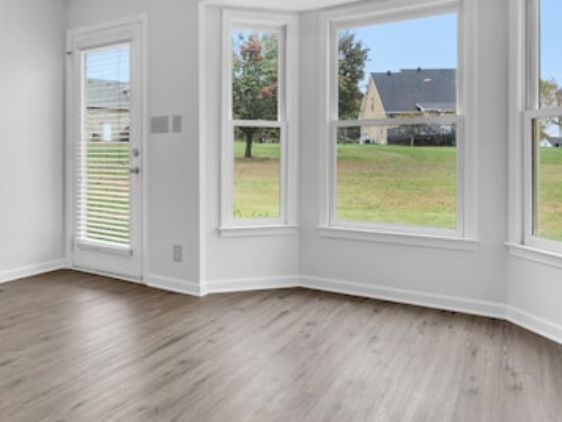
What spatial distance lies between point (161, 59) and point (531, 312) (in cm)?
319

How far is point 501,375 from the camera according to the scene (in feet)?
9.19

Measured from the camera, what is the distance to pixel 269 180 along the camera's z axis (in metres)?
4.22

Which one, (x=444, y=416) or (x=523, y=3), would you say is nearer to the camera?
(x=444, y=416)

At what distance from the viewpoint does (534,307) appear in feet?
11.5

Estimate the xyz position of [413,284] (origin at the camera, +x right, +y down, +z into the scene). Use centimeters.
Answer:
(94, 52, 396)

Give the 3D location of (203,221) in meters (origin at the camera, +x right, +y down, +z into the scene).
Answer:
(-0.63, 0.08, 3.98)

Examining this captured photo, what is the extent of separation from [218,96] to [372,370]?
231cm

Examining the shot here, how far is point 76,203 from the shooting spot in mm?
4549

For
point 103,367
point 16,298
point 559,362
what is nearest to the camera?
point 103,367

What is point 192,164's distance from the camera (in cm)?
392

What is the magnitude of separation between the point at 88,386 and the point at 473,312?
2.65m

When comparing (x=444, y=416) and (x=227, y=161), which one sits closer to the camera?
(x=444, y=416)

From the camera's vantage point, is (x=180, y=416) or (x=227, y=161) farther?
(x=227, y=161)

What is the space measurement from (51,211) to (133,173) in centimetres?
97

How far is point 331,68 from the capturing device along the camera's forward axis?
4.11 metres

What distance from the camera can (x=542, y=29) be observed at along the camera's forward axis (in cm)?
339

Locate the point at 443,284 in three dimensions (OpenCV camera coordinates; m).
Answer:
(1.12, 0.50, 3.88)

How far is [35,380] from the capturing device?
7.74 feet

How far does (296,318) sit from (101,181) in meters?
2.20

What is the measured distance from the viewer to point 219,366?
2.68 m

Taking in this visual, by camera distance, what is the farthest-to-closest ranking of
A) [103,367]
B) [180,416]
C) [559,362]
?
[559,362], [103,367], [180,416]

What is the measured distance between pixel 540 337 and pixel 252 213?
2.08 meters
